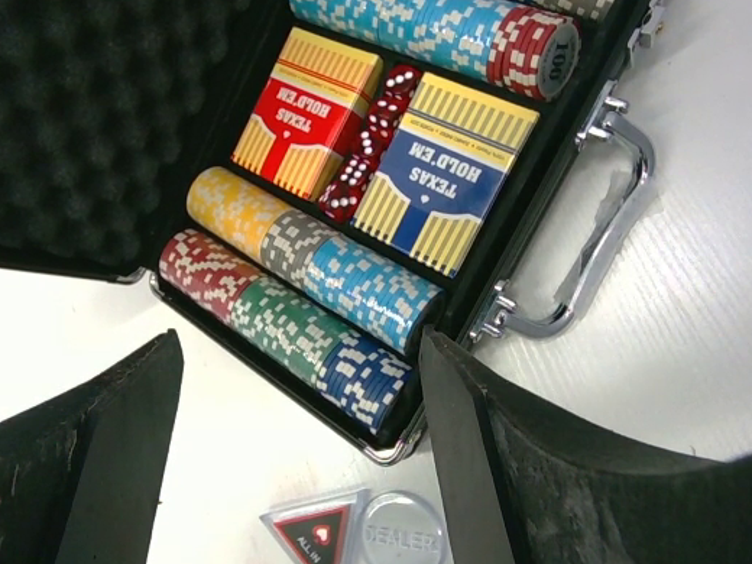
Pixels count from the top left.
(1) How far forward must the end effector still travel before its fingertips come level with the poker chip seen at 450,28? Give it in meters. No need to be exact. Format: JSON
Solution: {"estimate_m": 0.19}
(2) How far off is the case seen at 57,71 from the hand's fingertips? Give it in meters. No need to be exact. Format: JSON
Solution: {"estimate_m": 0.22}
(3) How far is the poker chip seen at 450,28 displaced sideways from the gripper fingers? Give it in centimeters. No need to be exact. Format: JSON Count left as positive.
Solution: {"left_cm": -7}
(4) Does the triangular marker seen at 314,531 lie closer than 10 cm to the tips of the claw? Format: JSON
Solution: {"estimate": false}
